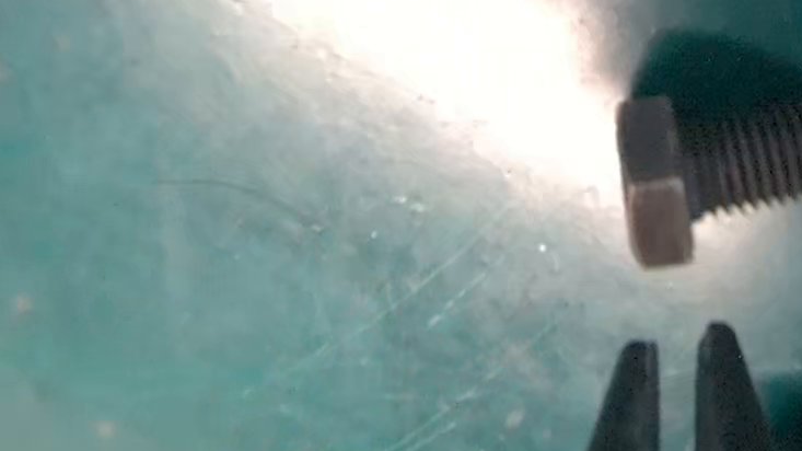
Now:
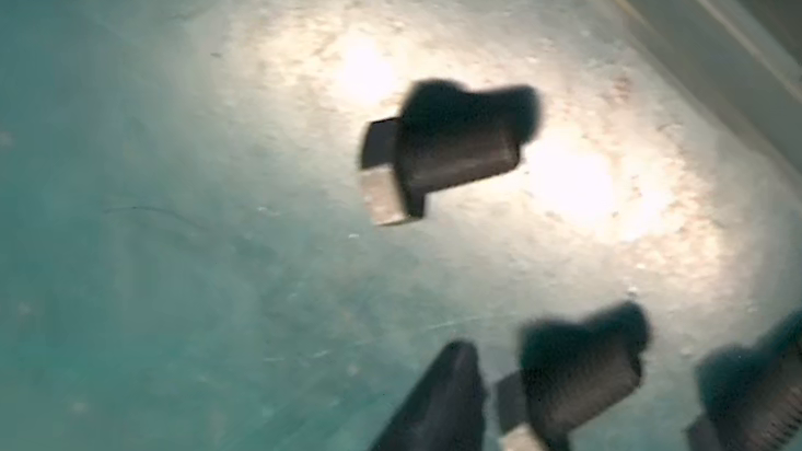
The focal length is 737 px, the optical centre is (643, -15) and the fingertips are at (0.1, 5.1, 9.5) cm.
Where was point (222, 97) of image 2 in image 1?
[353, 34]
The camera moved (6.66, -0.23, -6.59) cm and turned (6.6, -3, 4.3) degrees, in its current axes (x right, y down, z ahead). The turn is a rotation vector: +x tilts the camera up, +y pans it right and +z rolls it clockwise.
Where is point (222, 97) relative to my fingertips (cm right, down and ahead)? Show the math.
Match in image 1: (353, 34)
Lens distortion: small
Corrected for the turn = (353, 34) rotated by (-6.6, 3, -4.3) degrees = (400, 139)
Shift in x = 400 - 222 = 178 px
Pixels from centre = 400 - 643 = -243 px
Depth = (focal length × move right - pixels from centre × move ahead) / shift = (737 × 6.66 - (-243) × (-6.59)) / 178 = (4908.42 - 1601.37) / 178 = 3307.05 / 178 = 18.6 cm
Right of the camera = (x - centre x) × depth / focal length = (222 - 643) × 18.6 / 737 = -10.6 cm
Down from the camera = (y - centre y) × depth / focal length = (97 - (-15)) × 18.6 / 737 = 2.8 cm
Offset = (right, down, depth) - fingertips = (-10.6, 2.8, 18.6) - (0.1, 5.1, 9.5) = (-10.7, -2.3, 9.1) cm
Between the fingers? no
